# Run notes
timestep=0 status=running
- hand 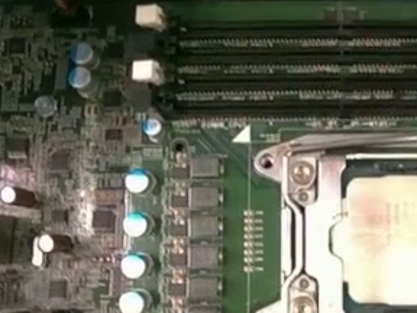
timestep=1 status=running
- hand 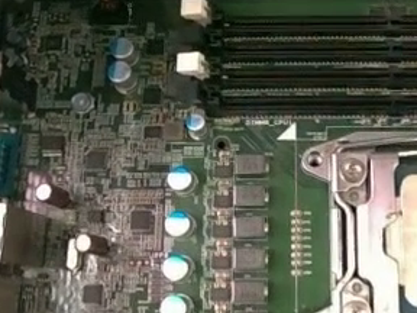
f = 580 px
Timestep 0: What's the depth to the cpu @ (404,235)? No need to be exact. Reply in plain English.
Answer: Approximately 0.19m.
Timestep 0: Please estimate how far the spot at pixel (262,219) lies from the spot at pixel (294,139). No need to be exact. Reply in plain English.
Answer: The distance is about 0.03m.
